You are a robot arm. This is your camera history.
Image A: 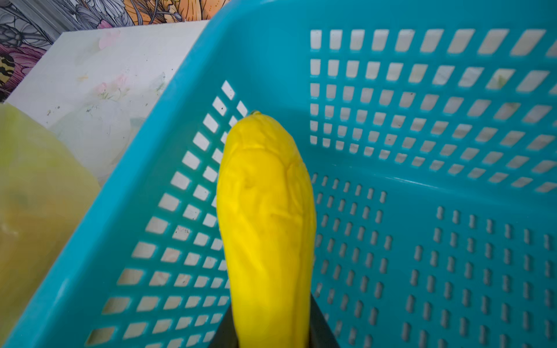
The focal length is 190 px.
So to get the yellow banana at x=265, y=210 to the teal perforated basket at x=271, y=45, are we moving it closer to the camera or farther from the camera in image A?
farther
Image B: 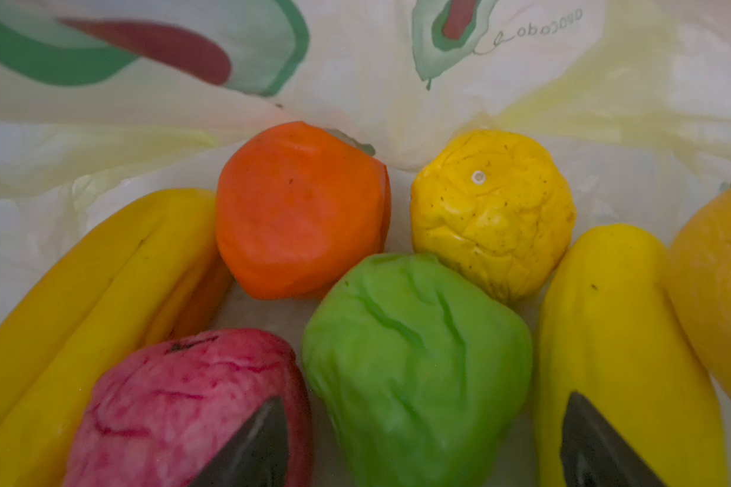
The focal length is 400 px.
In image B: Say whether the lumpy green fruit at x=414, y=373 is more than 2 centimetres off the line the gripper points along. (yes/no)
No
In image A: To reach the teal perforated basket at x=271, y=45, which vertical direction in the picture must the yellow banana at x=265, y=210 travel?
up
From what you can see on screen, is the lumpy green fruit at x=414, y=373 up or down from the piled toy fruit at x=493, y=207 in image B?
down
